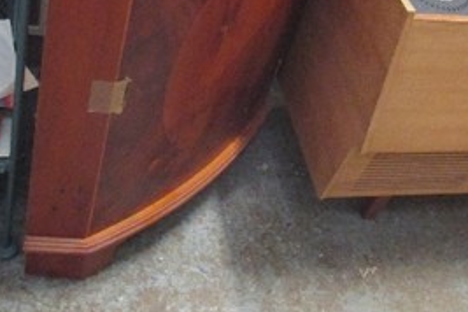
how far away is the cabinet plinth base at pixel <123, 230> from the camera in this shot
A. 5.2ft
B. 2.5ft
A
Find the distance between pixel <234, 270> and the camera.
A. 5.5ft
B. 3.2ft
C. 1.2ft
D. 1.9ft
A
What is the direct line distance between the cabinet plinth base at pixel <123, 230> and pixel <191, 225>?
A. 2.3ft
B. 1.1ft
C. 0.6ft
C
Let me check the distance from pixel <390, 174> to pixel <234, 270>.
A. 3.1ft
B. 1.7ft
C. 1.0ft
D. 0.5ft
C
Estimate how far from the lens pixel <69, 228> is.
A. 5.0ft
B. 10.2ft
A
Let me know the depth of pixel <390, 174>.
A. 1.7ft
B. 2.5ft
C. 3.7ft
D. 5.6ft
D
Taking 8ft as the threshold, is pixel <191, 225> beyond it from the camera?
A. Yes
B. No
B
